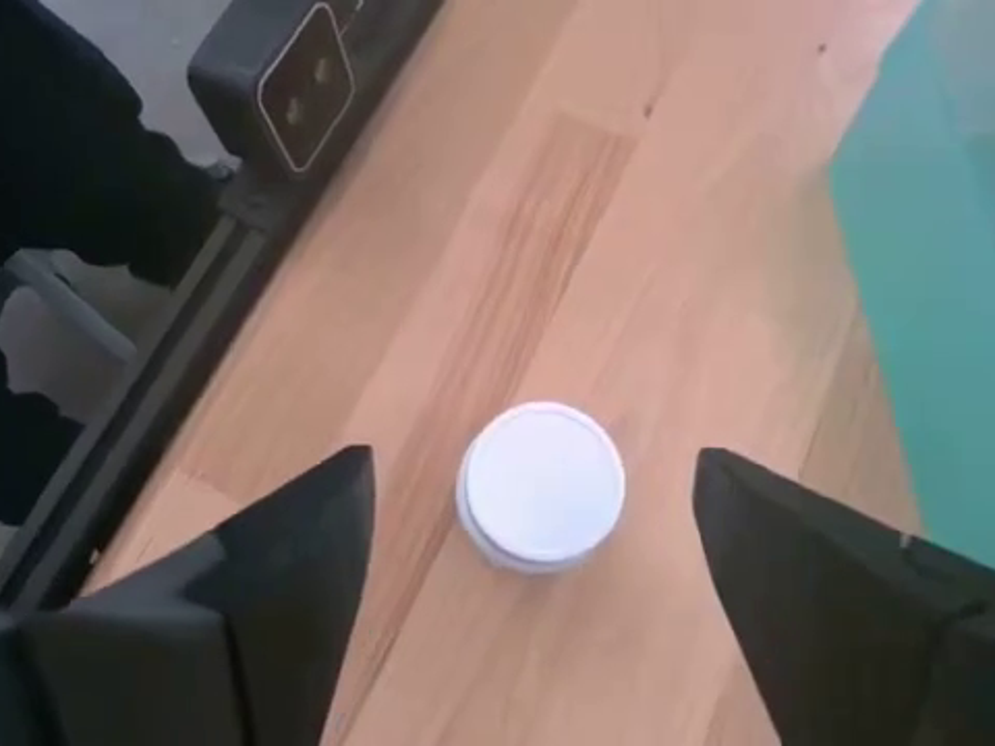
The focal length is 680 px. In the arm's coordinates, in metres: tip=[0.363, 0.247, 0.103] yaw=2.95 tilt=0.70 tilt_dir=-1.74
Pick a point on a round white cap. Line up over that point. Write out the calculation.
Round white cap: at (539, 473)
Spot straight below the gripper: (518, 522)
Gap right in the picture ≈ 0.006 m
Gap up in the picture ≈ 0.011 m
Picture right, in the arm's axes = (cos(yaw), sin(yaw)) = (cos(2.95), sin(2.95)) = (-0.982, 0.190)
Picture up, in the arm's axes = (-sin(yaw), cos(yaw)) = (-0.190, -0.982)
Move = gap right × picture right + gap up × picture up = 0.006 × (-0.982, 0.190) + 0.011 × (-0.190, -0.982) = (-0.008, -0.010) m
New position = tip + move = (0.363, 0.247) + (-0.008, -0.010) = (0.355, 0.237) m
Distance to move = √((-0.008)² + (-0.010)²) = 0.013 m
Already lined up (within 0.02 m)? 0.013 < 0.02, so yes
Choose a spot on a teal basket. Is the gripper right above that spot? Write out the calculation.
Teal basket: at (958, 320)
Spot straight below the gripper: (518, 522)
Gap right in the picture ≈ 0.122 m
Gap up in the picture ≈ 0.057 m
Picture right, in the arm's axes = (cos(yaw), sin(yaw)) = (cos(2.95), sin(2.95)) = (-0.982, 0.190)
Picture up, in the arm's axes = (-sin(yaw), cos(yaw)) = (-0.190, -0.982)
Move = gap right × picture right + gap up × picture up = 0.122 × (-0.982, 0.190) + 0.057 × (-0.190, -0.982) = (-0.131, -0.033) m
New position = tip + move = (0.363, 0.247) + (-0.131, -0.033) = (0.232, 0.214) m
Distance to move = √((-0.131)² + (-0.033)²) = 0.135 m
Lined up (within 0.02 m)? 0.135 ≥ 0.02, so no
